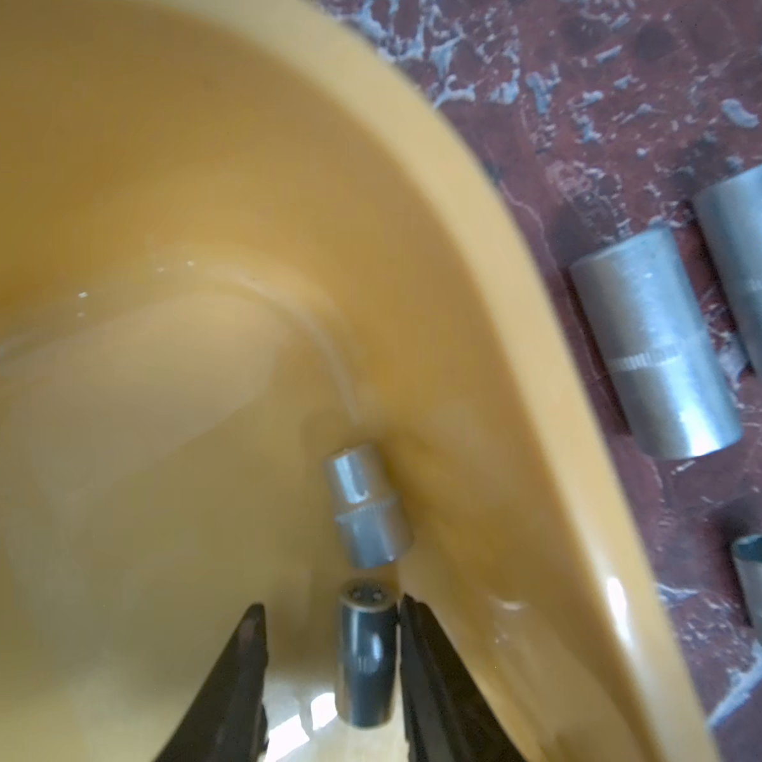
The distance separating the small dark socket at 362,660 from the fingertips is 1.0 centimeters.
